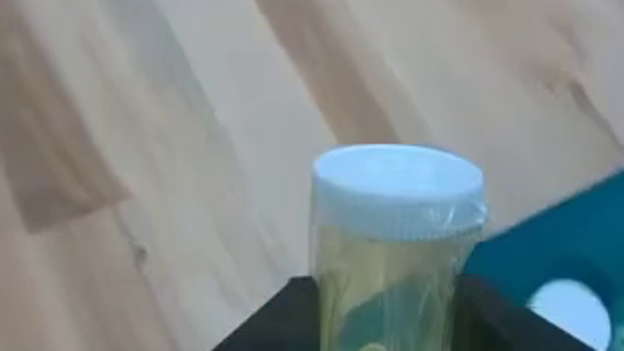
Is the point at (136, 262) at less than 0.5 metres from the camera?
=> Yes.
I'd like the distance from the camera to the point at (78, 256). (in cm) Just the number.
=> 25.2
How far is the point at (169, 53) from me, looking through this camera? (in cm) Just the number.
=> 30.1
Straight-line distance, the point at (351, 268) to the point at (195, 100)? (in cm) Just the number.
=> 20.8
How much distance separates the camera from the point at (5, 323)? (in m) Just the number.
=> 0.236
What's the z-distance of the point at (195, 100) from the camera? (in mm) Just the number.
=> 292
